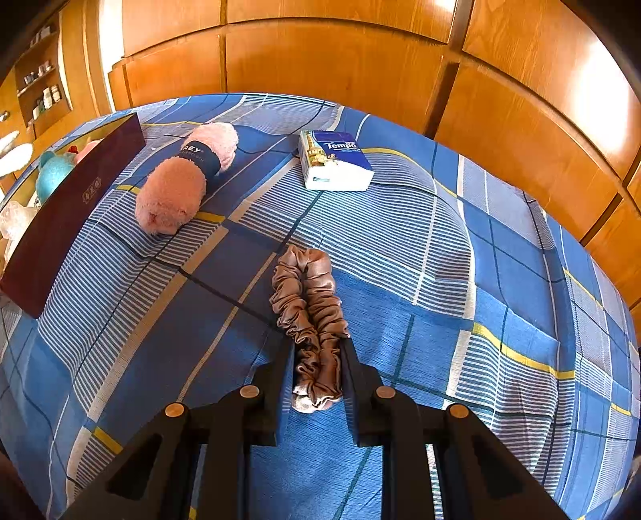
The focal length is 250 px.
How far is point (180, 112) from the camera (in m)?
0.303
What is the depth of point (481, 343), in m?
0.126
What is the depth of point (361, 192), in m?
0.197
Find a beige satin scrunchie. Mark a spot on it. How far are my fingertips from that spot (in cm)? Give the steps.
Where the fingertips would meet: pixel (317, 347), depth: about 12.9 cm
Beige satin scrunchie: pixel (315, 322), depth: about 11.9 cm
Ahead = object depth - fingertip depth = 11.9 - 12.9 = -1.0 cm
Right of the fingertips: about -0.1 cm
Down from the fingertips: about -1.6 cm
Distance = sqrt(ahead^2 + right^2 + down^2) = sqrt((-1.0)^2 + (-0.1)^2 + (-1.6)^2) = 1.9 cm
